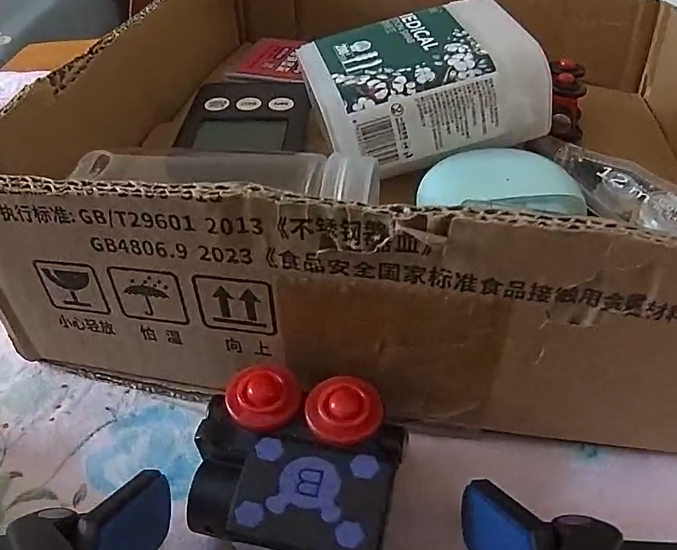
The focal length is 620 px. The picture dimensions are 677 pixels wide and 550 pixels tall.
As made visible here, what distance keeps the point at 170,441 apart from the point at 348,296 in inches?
2.93

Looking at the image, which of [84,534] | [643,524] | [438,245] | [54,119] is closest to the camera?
[84,534]

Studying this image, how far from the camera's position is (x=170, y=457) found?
17.1 centimetres

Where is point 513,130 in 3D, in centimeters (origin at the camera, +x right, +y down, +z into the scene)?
(6.4, -5.4, 22.0)

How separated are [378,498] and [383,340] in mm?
39

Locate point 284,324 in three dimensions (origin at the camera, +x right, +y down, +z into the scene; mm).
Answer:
(-13, 12, 155)

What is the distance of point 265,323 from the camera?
0.16 metres

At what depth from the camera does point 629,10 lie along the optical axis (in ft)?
0.98

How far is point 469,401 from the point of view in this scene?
163mm

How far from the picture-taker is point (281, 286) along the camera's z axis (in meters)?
0.15

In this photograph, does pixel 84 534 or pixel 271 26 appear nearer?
pixel 84 534

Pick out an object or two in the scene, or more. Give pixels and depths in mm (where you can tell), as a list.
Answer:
- red toy (569, 90): 256 mm
- mint round case (498, 191): 201 mm
- white medical bottle (422, 78): 205 mm
- black cube toy (297, 496): 135 mm
- clear tube (238, 174)

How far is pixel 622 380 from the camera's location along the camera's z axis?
0.15 m

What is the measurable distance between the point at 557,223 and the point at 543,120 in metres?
0.11

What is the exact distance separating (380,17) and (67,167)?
0.21 m

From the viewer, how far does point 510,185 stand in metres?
0.20

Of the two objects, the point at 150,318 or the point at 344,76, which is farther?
the point at 344,76

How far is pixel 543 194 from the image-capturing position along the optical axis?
0.20m
